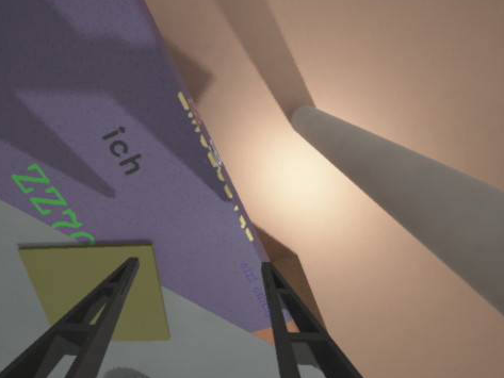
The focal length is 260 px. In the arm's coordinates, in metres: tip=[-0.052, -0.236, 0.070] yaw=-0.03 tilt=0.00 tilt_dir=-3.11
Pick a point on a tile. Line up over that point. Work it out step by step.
Tile: pixel (85, 269)
Spot straight below the gripper: (204, 229)
Gap right in the picture ~ -0.088 m
Gap up in the picture ~ -0.038 m
Picture right, in the arm's axes = (cos(yaw), sin(yaw)) = (cos(-0.03), sin(-0.03)) = (1.000, -0.030)
Picture up, in the arm's axes = (-sin(yaw), cos(yaw)) = (0.030, 1.000)
Move = gap right * picture right + gap up * picture up = -0.088 * (1.000, -0.030) + (-0.038) * (0.030, 1.000) = (-0.089, -0.035) m
Goal = tip + move = (-0.052, -0.236) + (-0.089, -0.035) = (-0.141, -0.271) m
Length of the move = sqrt((-0.089)**2 + (-0.035)**2) = 0.096 m
Lined up before the move (within 0.02 m)? 0.096 >= 0.02, so no
